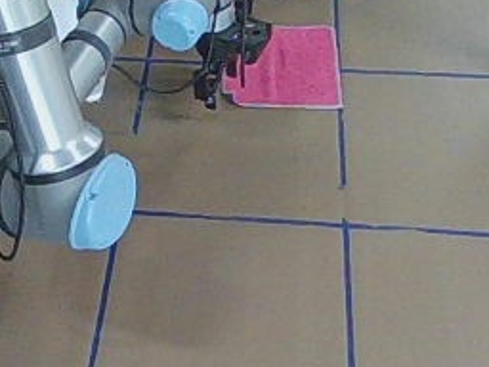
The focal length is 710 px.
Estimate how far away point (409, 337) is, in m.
1.112
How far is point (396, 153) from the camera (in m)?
1.330
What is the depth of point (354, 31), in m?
1.533
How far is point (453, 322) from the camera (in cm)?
112.6
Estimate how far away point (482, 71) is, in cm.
145.8
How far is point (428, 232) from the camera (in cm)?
122.8
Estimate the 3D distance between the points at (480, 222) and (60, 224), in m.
0.770
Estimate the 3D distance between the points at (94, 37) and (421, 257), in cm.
64.2
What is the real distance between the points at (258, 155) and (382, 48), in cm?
40.9
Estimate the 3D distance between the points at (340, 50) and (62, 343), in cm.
85.5
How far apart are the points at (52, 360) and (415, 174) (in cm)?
72.5
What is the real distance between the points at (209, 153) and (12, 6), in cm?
66.8
